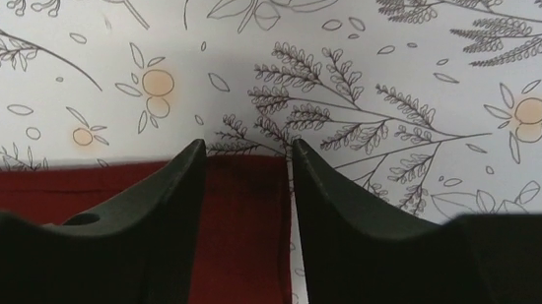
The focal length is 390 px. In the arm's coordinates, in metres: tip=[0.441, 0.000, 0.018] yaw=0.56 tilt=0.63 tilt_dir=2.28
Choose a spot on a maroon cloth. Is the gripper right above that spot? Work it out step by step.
Maroon cloth: pixel (241, 277)
Where the gripper would land: (249, 142)
Error right in the picture ≈ -0.003 m
Error up in the picture ≈ -0.064 m
Picture right, in the arm's axes = (cos(yaw), sin(yaw)) = (cos(0.56), sin(0.56)) = (0.847, 0.531)
Picture up, in the arm's axes = (-sin(yaw), cos(yaw)) = (-0.531, 0.847)
Move = error right × picture right + error up × picture up = -0.003 × (0.847, 0.531) + (-0.064) × (-0.531, 0.847) = (0.031, -0.056) m
New position = tip + move = (0.441, 0.000) + (0.031, -0.056) = (0.472, -0.056) m
Distance to move = √(0.031² + (-0.056)²) = 0.064 m
Lined up (within 0.02 m)? 0.064 ≥ 0.02, so no
